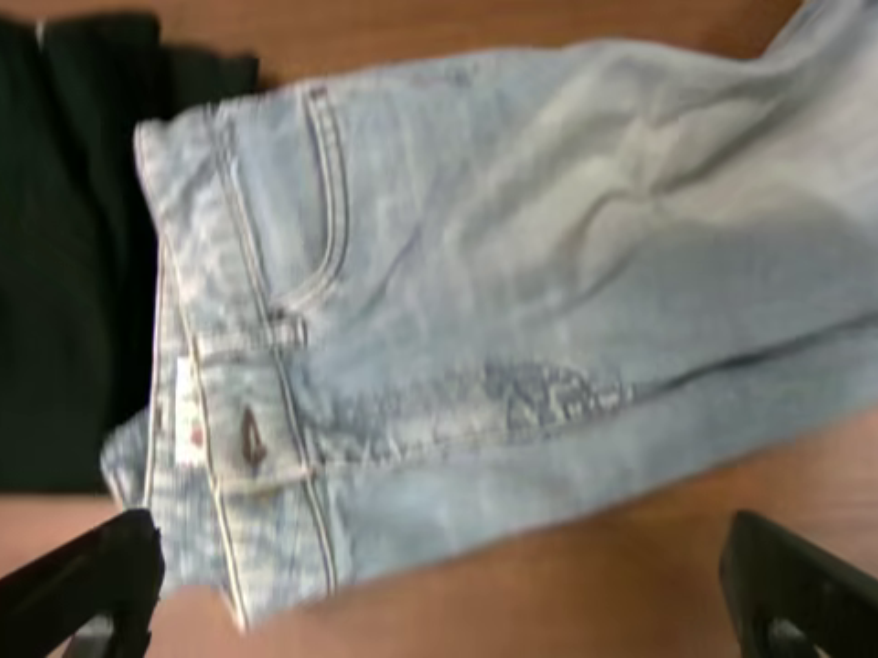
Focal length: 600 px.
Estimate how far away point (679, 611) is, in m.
0.275
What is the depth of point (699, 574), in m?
0.278
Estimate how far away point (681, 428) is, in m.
0.274
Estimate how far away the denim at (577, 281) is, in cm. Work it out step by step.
Actual size: about 22.8 cm
Opposite edges: (519, 49), (631, 496)
Apparent size = sqrt((631 - 519)^2 + (496 - 49)^2) = 461 px
Depth = focal length * actual size / apparent size = 600 * 22.8 / 461 = 29.7 cm
